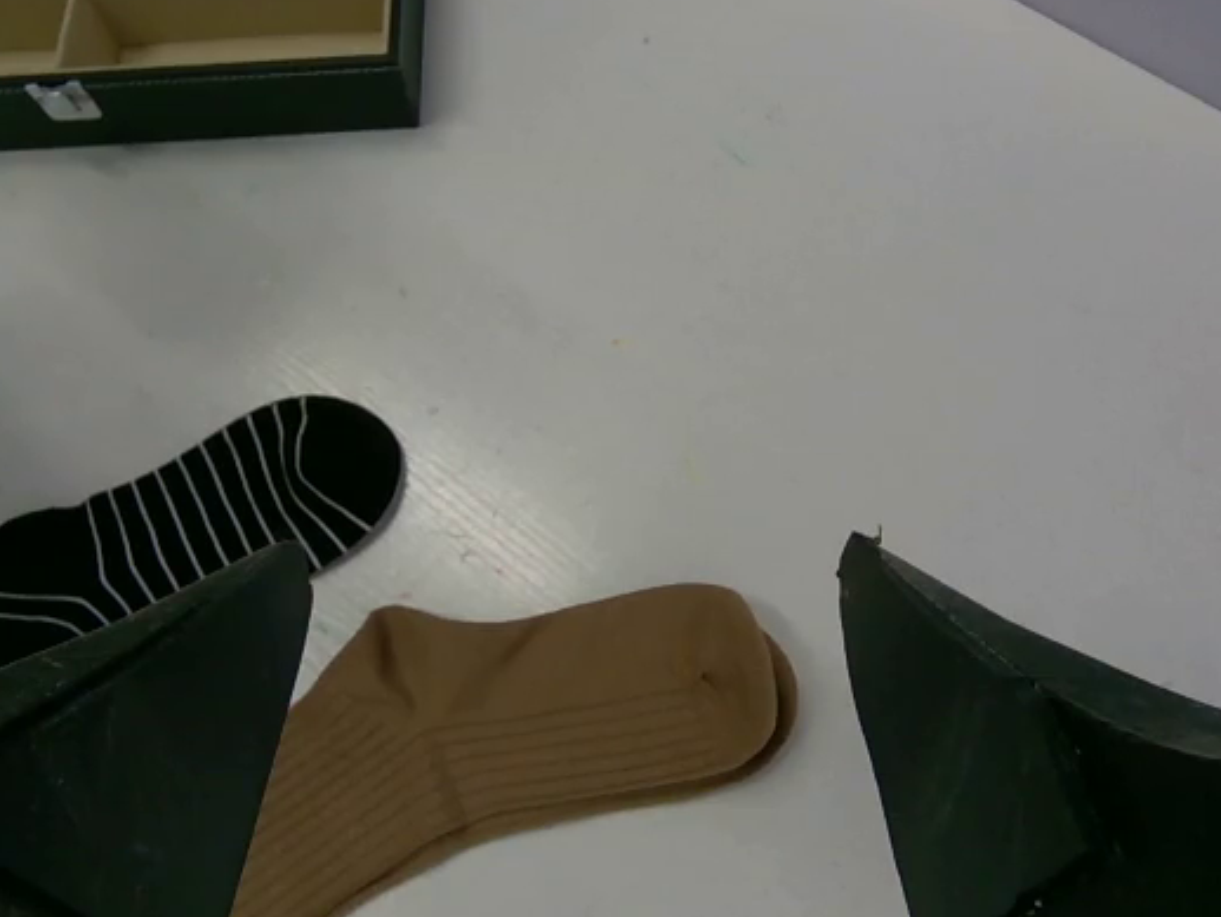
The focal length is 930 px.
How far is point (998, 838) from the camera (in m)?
0.089
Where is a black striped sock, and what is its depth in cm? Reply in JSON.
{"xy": [307, 475], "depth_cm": 41.3}
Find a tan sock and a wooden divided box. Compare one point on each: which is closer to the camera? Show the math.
Tan sock: pixel (444, 736), depth ≈ 37.0 cm
Wooden divided box: pixel (107, 15), depth ≈ 48.2 cm
Depths: 37.0 < 48.2
Answer: tan sock
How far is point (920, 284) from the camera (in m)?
0.444
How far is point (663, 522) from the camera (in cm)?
40.8
